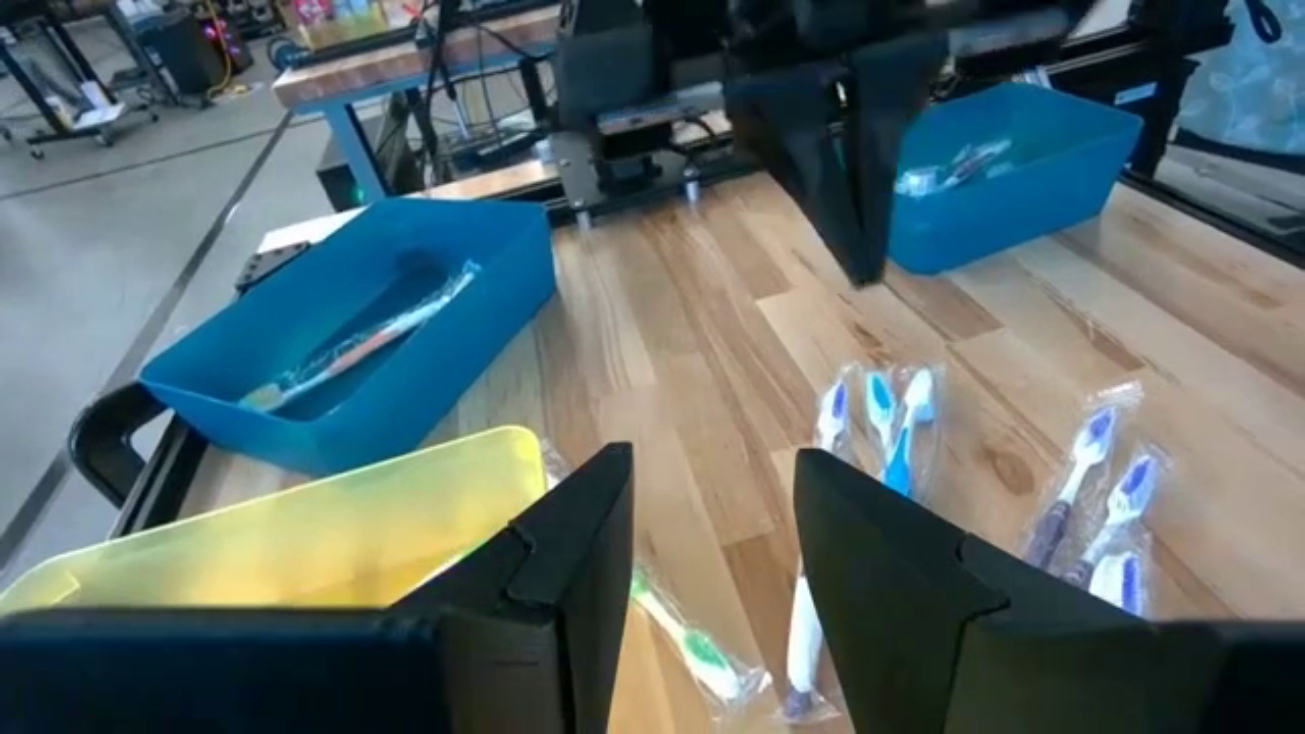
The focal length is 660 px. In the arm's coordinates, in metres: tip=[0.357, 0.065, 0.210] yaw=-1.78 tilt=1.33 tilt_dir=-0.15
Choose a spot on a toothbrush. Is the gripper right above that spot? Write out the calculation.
Toothbrush: at (1093, 439)
Spot straight below the gripper: below the image
Gap right in the image ≈ 0.171 m
Gap up in the image ≈ 0.174 m
Image right, in the arm's axes = (cos(yaw), sin(yaw)) = (cos(-1.78), sin(-1.78)) = (-0.208, -0.978)
Image up, in the arm's axes = (-sin(yaw), cos(yaw)) = (0.978, -0.208)
Move = gap right × image right + gap up × image up = 0.171 × (-0.208, -0.978) + 0.174 × (0.978, -0.208) = (0.135, -0.203) m
Goal = tip + move = (0.357, 0.065) + (0.135, -0.203) = (0.492, -0.138) m
Distance to move = √(0.135² + (-0.203)²) = 0.244 m
Lined up (within 0.02 m)? 0.244 ≥ 0.02, so no
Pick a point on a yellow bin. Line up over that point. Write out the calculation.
Yellow bin: at (333, 543)
Spot straight below the gripper: below the image
Gap right in the image ≈ -0.221 m
Gap up in the image ≈ 0.154 m
Image right, in the arm's axes = (cos(yaw), sin(yaw)) = (cos(-1.78), sin(-1.78)) = (-0.208, -0.978)
Image up, in the arm's axes = (-sin(yaw), cos(yaw)) = (0.978, -0.208)
Move = gap right × image right + gap up × image up = -0.221 × (-0.208, -0.978) + 0.154 × (0.978, -0.208) = (0.197, 0.184) m
Goal = tip + move = (0.357, 0.065) + (0.197, 0.184) = (0.554, 0.249) m
Distance to move = √(0.197² + 0.184²) = 0.270 m
Already lined up (within 0.02 m)? 0.270 ≥ 0.02, so no
